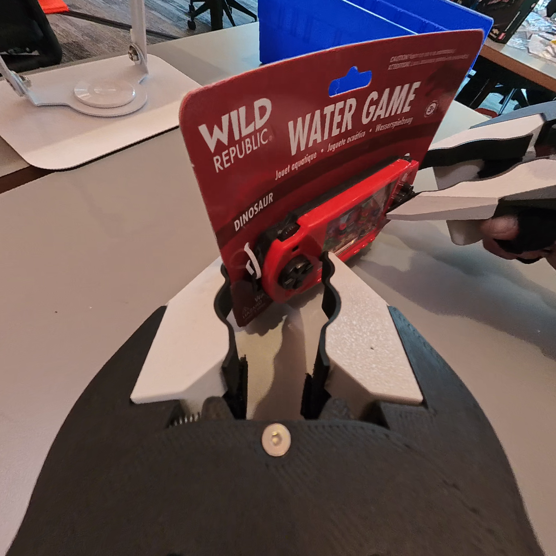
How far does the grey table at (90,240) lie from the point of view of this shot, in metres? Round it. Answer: Roughly 0.19 m.
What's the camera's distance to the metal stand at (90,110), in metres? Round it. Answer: About 0.26 m from the camera.
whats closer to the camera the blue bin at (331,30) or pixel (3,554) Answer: I'd say pixel (3,554).
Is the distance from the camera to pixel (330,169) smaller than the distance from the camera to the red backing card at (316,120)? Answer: No.
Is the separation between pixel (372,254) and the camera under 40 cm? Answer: Yes.
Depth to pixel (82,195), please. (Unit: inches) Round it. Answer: About 8 in.
